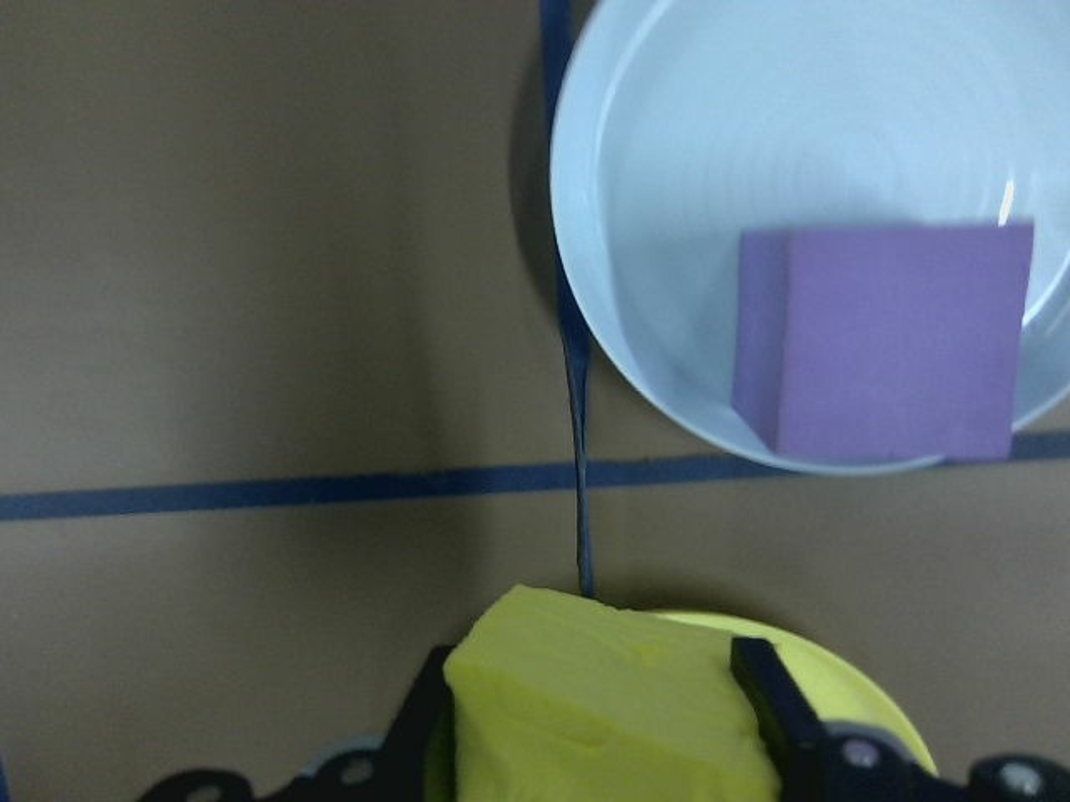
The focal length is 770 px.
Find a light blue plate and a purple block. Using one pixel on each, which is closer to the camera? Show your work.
Light blue plate: pixel (669, 169), depth ≈ 25.1 cm
Purple block: pixel (886, 343), depth ≈ 19.7 cm
Depths: 19.7 < 25.1
Closer to the camera: purple block
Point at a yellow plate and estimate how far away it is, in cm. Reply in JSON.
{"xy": [868, 700], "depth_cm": 27.1}
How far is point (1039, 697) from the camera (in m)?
0.278
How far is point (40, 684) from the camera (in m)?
0.302
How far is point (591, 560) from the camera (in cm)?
27.9
